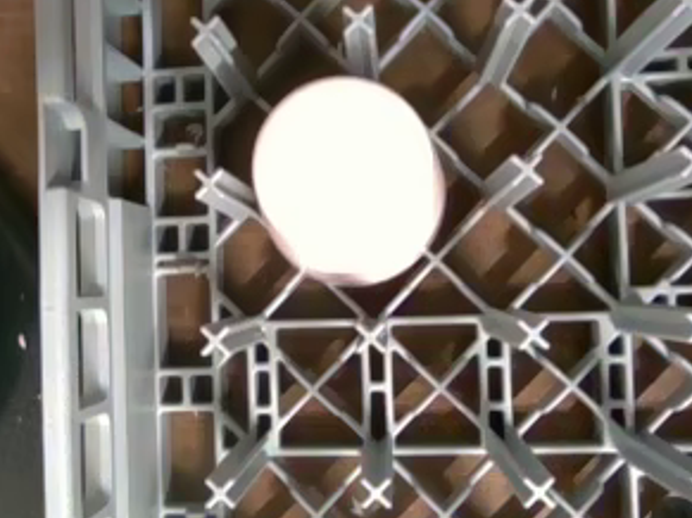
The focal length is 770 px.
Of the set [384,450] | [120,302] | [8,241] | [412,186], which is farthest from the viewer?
[8,241]

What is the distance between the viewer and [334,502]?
1.062 feet

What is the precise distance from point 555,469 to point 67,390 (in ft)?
0.66

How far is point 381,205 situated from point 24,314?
20.2 centimetres

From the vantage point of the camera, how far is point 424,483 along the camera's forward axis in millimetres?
335

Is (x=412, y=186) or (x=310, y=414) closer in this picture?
(x=412, y=186)

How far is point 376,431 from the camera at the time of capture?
0.34 metres

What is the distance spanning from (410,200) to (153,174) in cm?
14.3

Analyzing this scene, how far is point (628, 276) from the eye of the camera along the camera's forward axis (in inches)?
12.92

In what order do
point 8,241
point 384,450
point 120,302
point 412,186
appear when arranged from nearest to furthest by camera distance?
point 412,186 < point 120,302 < point 384,450 < point 8,241

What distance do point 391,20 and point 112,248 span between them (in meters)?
0.16

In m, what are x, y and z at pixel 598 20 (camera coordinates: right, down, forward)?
(0.109, -0.104, 0.341)

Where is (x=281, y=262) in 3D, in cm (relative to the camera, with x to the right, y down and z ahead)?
(-2.9, 0.2, 34.3)

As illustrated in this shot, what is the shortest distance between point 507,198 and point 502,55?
0.179ft

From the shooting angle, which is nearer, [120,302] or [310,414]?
[120,302]

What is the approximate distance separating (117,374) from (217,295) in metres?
0.06

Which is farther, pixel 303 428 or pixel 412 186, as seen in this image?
pixel 303 428

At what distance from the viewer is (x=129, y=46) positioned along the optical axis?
0.35 m

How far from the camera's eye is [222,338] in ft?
1.01

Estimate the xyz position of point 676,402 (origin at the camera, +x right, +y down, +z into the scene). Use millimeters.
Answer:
(134, 58, 323)

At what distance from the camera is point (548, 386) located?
333mm

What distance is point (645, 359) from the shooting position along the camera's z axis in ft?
1.08

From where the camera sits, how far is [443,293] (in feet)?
1.11
